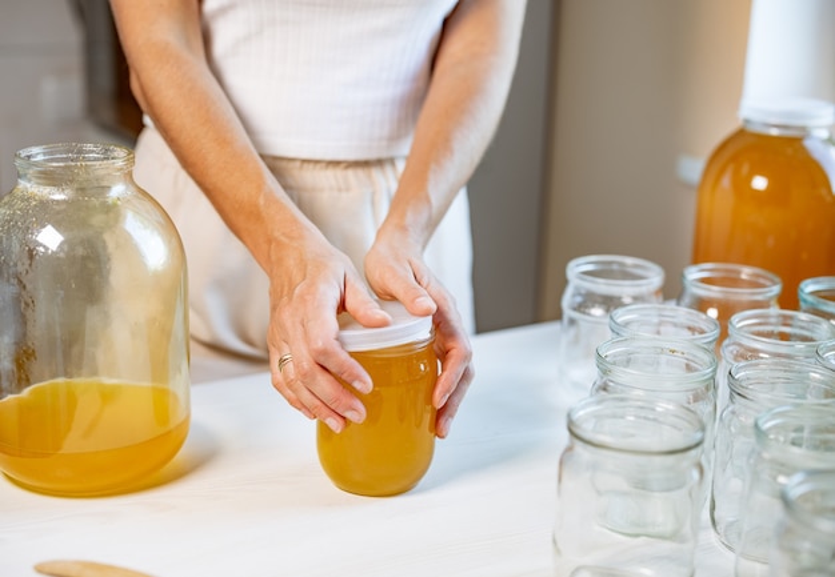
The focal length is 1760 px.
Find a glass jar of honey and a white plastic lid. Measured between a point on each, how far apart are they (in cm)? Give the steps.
Glass jar of honey: at (386, 408), depth ≈ 131.1 cm
White plastic lid: at (387, 333), depth ≈ 129.2 cm
Difference in the image plane ≈ 5.6 cm
Depth difference = 131.1 - 129.2 = 1.9 cm
Straight-line distance = √(difference in the image plane² + depth difference²) = √(5.6² + 1.9²) = 5.9 cm
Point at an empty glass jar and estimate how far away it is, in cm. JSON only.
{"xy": [596, 307], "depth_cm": 166.0}
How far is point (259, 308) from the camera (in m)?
1.724
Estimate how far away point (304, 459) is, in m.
1.406
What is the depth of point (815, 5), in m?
1.933
